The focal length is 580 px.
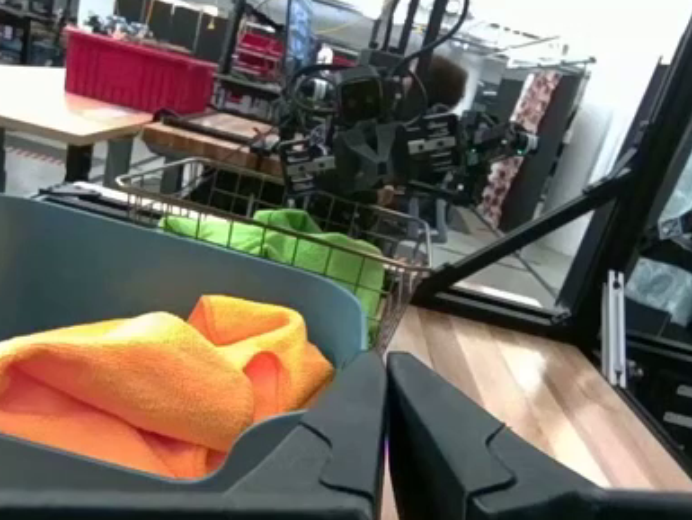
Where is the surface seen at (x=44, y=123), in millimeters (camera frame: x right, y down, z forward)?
(-733, -330, 1402)

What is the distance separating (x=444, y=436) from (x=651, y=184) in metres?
0.773

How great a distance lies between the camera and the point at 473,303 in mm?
776

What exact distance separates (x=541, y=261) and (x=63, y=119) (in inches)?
168.36

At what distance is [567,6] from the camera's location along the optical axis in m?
5.028

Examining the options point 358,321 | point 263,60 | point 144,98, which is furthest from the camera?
point 263,60

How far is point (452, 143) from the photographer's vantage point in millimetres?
602

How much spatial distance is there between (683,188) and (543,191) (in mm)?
1907

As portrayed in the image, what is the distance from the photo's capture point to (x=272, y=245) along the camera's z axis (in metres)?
0.545

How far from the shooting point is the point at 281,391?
325 mm

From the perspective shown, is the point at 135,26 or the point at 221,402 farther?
the point at 135,26

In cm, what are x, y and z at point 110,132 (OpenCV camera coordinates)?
(-62.4, -33.7, 153.6)

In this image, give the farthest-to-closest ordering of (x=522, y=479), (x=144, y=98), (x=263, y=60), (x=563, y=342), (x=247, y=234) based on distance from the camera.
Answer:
1. (x=263, y=60)
2. (x=144, y=98)
3. (x=563, y=342)
4. (x=247, y=234)
5. (x=522, y=479)

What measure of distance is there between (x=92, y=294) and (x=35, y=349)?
16.3cm

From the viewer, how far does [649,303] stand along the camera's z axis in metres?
3.388

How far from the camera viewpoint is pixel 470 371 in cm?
60.9

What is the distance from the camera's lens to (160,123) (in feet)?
6.127

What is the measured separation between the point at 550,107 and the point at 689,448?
483.7cm

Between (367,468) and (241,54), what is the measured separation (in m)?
3.693

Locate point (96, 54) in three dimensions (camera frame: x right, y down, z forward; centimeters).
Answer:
(-86.6, -70.8, 201.3)

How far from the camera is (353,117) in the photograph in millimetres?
593

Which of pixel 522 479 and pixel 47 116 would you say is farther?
pixel 47 116
